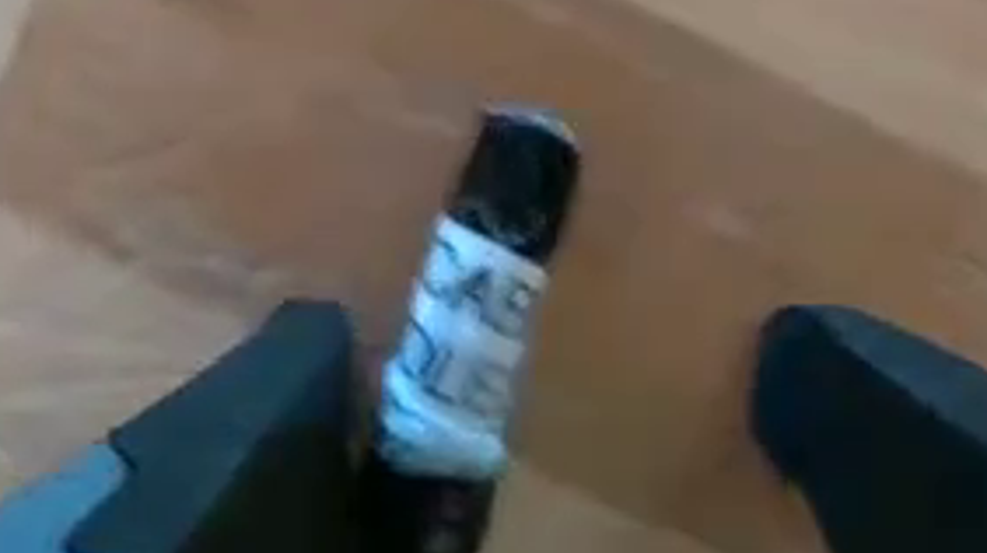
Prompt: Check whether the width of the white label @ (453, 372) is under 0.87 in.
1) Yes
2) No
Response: 1) Yes

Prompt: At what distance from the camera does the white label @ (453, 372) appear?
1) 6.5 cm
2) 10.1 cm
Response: 2) 10.1 cm

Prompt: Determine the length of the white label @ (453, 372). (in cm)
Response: 2.1 cm

